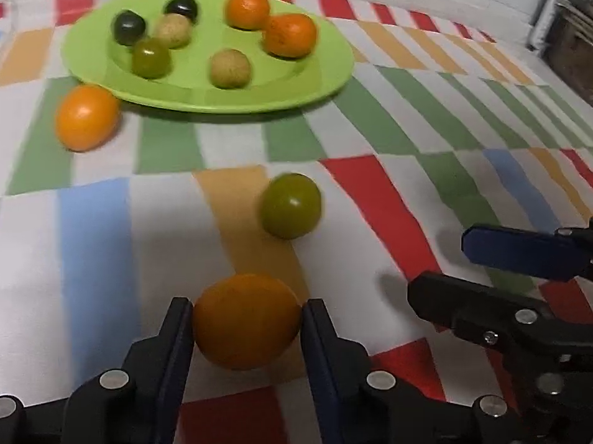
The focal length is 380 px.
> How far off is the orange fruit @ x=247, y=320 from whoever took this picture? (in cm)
about 10.8 cm
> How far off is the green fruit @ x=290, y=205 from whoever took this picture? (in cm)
about 15.8 cm
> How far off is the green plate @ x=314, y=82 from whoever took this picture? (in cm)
about 23.8 cm
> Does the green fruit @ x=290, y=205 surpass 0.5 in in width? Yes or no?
yes
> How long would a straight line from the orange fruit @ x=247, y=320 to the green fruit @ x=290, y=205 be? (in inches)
about 2.5 in
